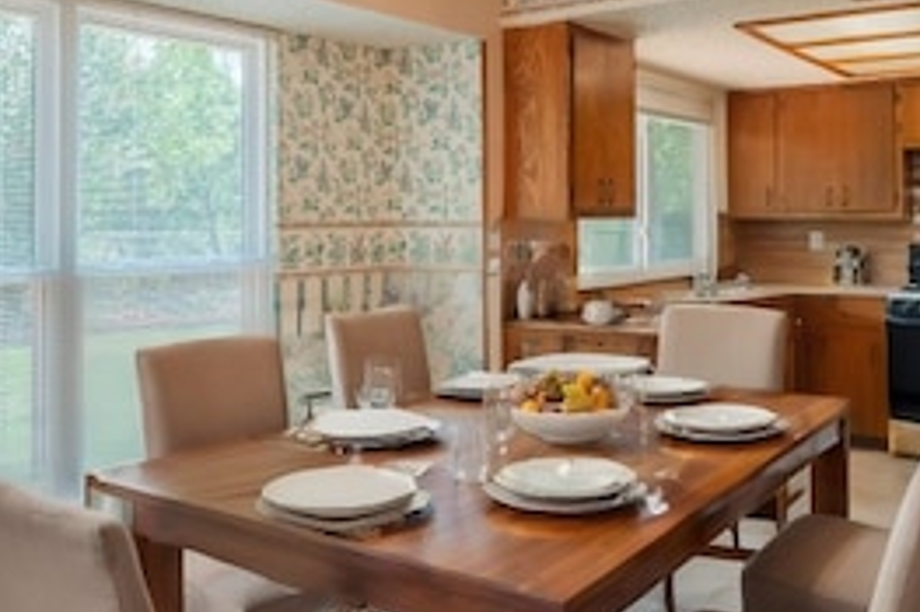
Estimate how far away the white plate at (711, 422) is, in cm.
223.0
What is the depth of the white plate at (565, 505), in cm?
169.8
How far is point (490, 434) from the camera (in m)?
2.053
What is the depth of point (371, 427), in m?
2.251
